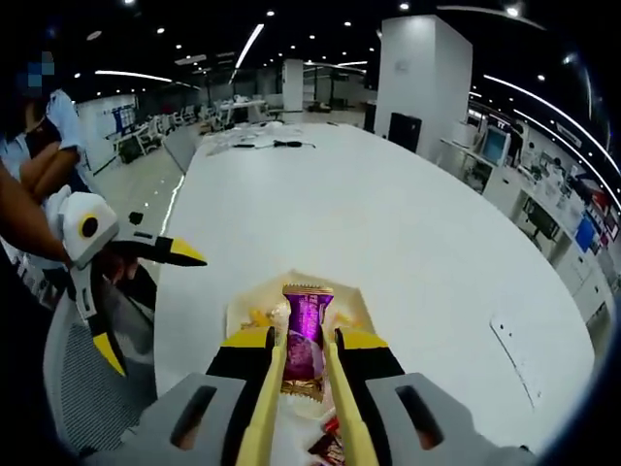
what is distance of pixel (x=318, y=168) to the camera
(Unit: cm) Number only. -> 72.3
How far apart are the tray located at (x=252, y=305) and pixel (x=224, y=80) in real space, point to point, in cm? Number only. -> 677.7
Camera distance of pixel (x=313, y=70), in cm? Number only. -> 460.5
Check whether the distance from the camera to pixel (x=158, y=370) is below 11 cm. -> nope
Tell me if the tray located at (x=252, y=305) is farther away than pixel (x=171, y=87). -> nope
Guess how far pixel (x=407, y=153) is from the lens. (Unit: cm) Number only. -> 98.8
